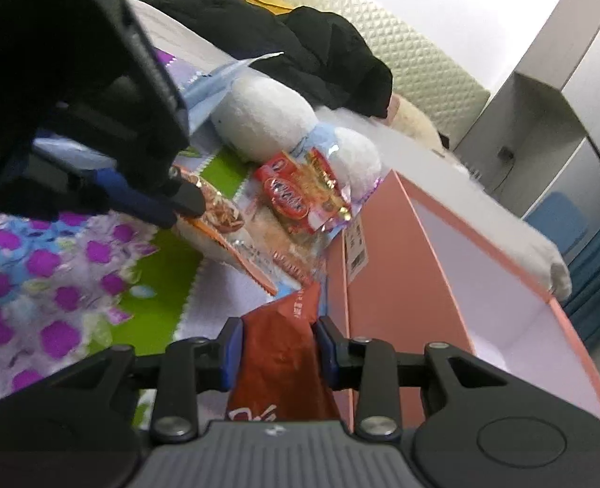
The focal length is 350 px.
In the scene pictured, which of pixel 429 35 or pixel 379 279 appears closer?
pixel 379 279

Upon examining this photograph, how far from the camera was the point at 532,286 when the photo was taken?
409mm

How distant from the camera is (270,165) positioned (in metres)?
0.379

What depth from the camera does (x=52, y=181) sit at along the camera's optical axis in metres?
0.136

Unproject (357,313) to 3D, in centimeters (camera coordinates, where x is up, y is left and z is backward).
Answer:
(-5.1, -4.3, -25.7)

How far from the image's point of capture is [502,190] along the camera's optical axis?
6.406 ft

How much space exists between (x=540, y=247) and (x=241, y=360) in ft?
3.536

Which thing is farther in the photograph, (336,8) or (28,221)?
(336,8)

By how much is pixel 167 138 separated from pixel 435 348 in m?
0.120

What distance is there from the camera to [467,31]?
1596 millimetres

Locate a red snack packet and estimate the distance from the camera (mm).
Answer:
(278, 355), 118 mm

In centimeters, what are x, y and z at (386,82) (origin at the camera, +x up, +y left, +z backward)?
(41.2, -22.6, -81.4)

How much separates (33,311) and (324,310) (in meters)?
0.232

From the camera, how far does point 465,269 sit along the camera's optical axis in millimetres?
397

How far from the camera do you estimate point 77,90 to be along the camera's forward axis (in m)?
0.086

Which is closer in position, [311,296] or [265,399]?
[265,399]

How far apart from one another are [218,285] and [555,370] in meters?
0.433

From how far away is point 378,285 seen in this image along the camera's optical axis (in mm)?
251
